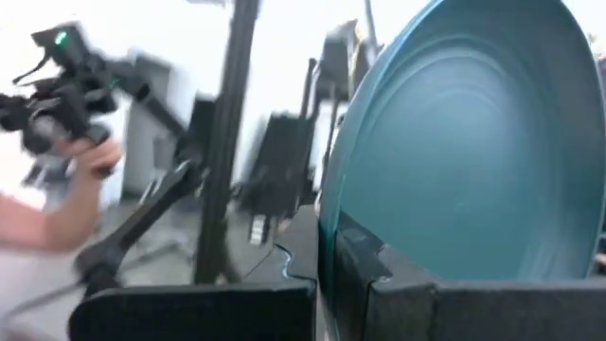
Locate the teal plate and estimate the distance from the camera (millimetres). (473, 151), 150 millimeters
